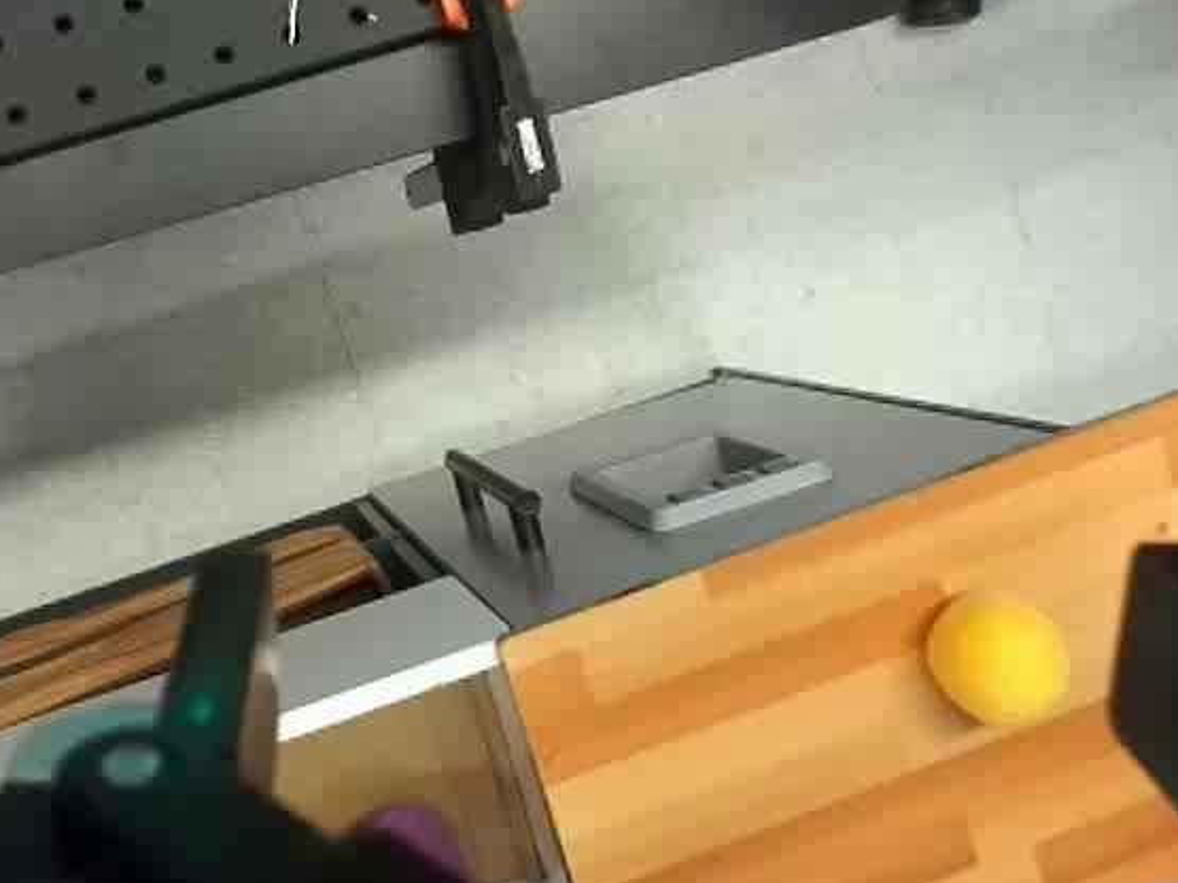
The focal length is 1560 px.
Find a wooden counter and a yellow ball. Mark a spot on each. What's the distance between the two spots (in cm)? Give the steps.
Wooden counter: at (763, 780), depth: about 74.4 cm
Yellow ball: at (998, 659), depth: about 71.2 cm
Offset in the image plane: about 11.9 cm
Depth offset = 74.4 - 71.2 = 3.2 cm
Distance = sqrt(offset in the image plane^2 + depth offset^2) = sqrt(11.9^2 + 3.2^2) = 12.3 cm
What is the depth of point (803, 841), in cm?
75.0
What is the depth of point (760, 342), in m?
1.338
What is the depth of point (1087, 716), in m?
0.769
